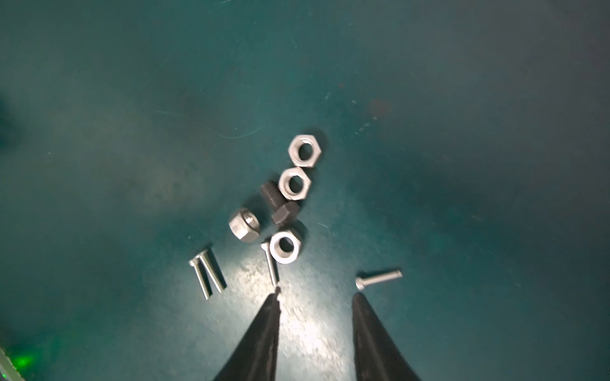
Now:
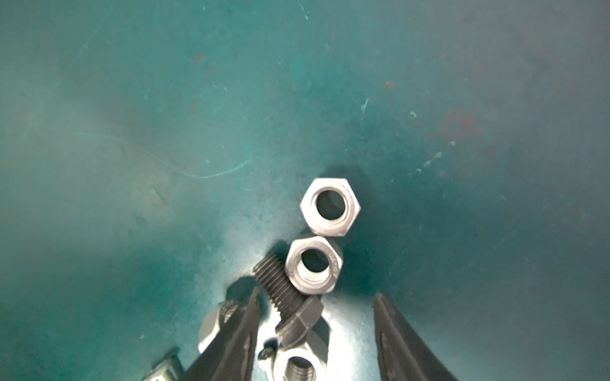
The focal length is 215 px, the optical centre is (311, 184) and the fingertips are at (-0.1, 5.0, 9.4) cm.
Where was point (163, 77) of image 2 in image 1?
[211, 79]
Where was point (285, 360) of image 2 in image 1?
[277, 240]
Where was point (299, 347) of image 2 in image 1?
[286, 231]
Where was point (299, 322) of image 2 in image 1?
[284, 209]
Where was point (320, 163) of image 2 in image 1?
[300, 129]
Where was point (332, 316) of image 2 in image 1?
[306, 221]
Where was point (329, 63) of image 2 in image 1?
[307, 72]
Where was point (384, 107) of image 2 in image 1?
[338, 97]
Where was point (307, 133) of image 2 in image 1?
[294, 112]
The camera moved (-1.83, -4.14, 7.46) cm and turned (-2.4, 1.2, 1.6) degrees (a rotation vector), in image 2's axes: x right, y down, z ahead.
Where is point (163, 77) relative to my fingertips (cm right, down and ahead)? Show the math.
In image 1: (211, 79)
Lens distortion: small
With the camera's turn undone = (211, 79) rotated by (2.4, -1.2, -1.6) degrees = (200, 69)
Shift in x = 200 - 163 = 37 px
Pixels from centre = 200 - 311 = -111 px
Depth = (focal length * move right - pixels from centre * move ahead) / shift = (215 * (-1.83) - (-111) * 7.46) / 37 = (-393.45 - (-828.06)) / 37 = 434.61 / 37 = 11.7 cm
Right of the camera ~ -8.1 cm
Down from the camera ~ -5.5 cm
Offset = (right, down, depth) - fingertips = (-8.1, -5.5, 11.7) - (-0.1, 5.0, 9.4) = (-8.0, -10.5, 2.3) cm
If I closed now, would that point be between the fingertips? no
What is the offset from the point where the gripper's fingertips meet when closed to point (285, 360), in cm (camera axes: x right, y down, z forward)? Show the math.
In image 1: (277, 240)
Lens distortion: small
With the camera's turn undone = (277, 240) rotated by (2.4, -1.2, -1.6) degrees = (274, 232)
Shift in y = 232 - 360 = -128 px
Pixels from centre = 232 - 184 = 48 px
Depth = (focal length * move down - pixels from centre * move ahead) / shift = (215 * (-4.14) - 48 * 7.46) / (-128) = (-890.1 - 358.08) / (-128) = -1248.18 / (-128) = 9.8 cm
Right of the camera ~ -1.2 cm
Down from the camera ~ 7.6 cm
Offset = (right, down, depth) - fingertips = (-1.2, 7.6, 9.8) - (-0.1, 5.0, 9.4) = (-1.1, 2.6, 0.4) cm
If I closed now, would that point be between the fingertips? no
